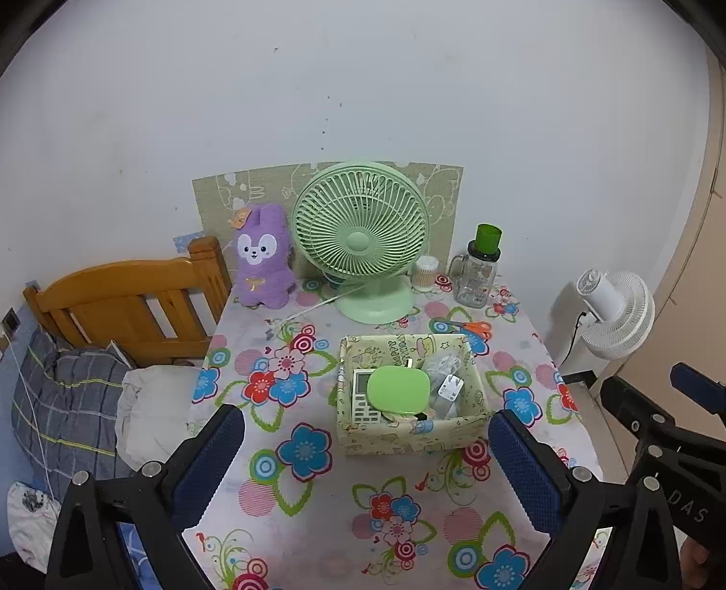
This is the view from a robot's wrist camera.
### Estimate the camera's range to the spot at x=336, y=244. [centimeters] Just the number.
44.7

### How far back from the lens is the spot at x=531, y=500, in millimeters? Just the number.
63

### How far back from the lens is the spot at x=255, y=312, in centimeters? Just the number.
63.1

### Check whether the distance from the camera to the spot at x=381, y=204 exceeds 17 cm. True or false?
True.

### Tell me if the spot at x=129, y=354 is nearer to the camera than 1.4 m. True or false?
True.

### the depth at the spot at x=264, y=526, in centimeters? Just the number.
28.9

